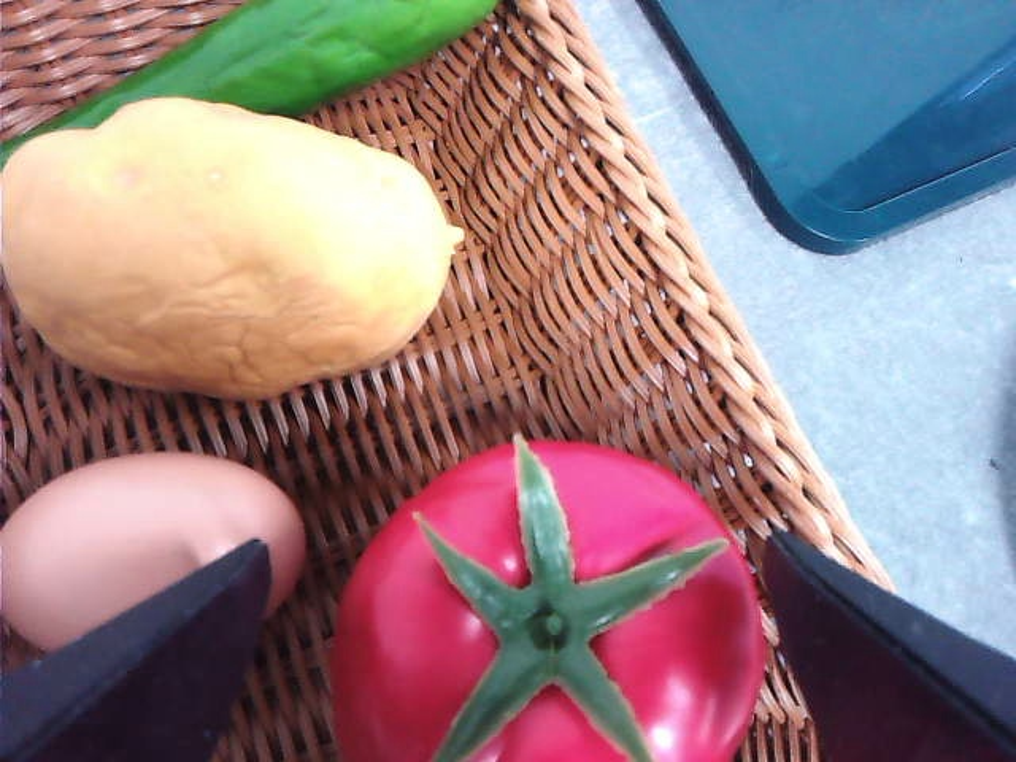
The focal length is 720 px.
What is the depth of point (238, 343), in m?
0.15
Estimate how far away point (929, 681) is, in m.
0.08
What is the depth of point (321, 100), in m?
0.19
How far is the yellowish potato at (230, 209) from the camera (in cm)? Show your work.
True size ≈ 6.2 cm
Edge pixels: (205, 392), (245, 110)
Apparent size = √((245 - 205)² + (392 - 110)²) = 285 px
Depth = focal length × true size / apparent size = 720 × 6.2 / 285 = 15.7 cm
